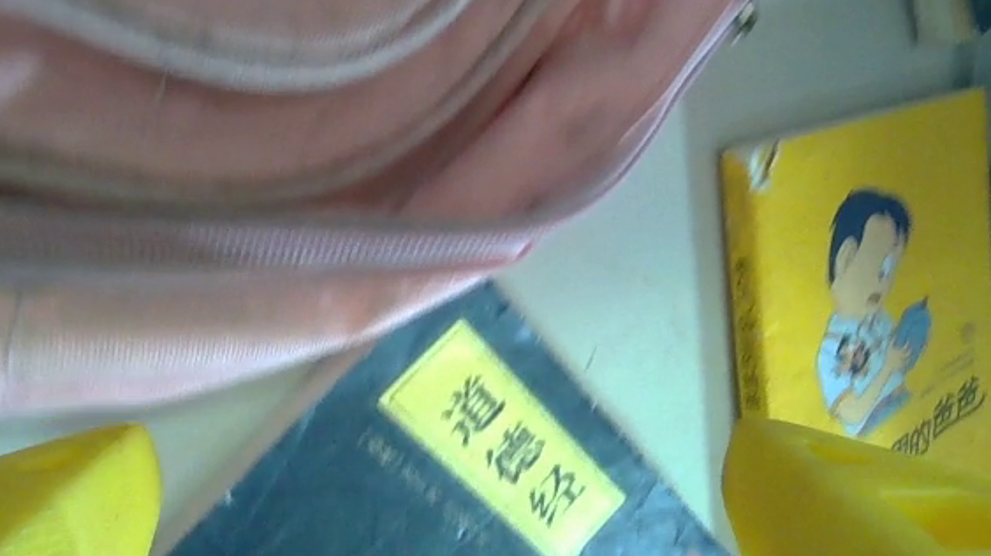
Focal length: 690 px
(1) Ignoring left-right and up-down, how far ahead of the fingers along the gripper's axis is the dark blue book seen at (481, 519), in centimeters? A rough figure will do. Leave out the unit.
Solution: 7
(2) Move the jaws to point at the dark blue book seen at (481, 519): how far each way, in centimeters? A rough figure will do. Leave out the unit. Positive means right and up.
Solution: +1, -10
